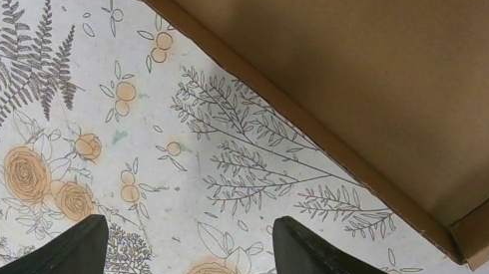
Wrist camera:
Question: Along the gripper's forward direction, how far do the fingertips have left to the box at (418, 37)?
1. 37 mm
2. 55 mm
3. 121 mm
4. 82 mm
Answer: 4. 82 mm

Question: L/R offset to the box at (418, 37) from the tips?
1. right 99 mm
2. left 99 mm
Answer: 1. right 99 mm

